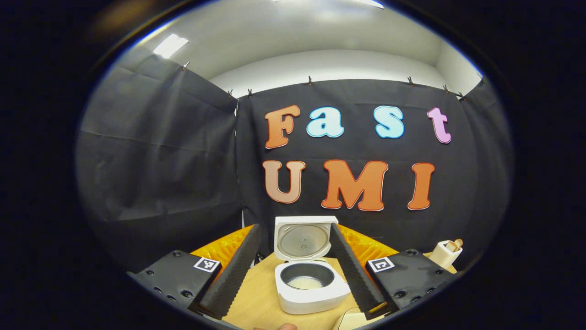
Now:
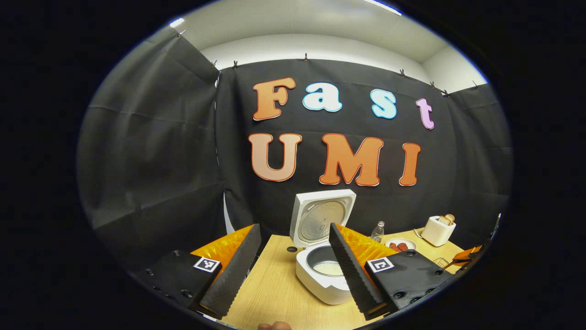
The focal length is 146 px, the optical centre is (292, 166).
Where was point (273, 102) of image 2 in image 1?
[281, 131]
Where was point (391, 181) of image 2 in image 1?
[398, 206]
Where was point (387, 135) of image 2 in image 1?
[393, 157]
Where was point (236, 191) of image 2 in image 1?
[254, 209]
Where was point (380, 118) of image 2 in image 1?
[384, 139]
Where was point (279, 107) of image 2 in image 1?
[286, 136]
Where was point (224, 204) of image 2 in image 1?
[242, 218]
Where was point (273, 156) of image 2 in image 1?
[282, 181]
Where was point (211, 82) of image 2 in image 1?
[230, 111]
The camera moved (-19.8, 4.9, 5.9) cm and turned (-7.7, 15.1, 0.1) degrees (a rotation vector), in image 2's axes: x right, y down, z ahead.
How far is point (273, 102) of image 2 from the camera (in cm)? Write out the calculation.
In image 1: (281, 131)
Lens distortion: too large to triangulate
Depth by eye ≈ 81.4 cm
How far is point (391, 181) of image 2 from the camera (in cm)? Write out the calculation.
In image 1: (398, 206)
Lens distortion: too large to triangulate
Depth by eye ≈ 74.1 cm
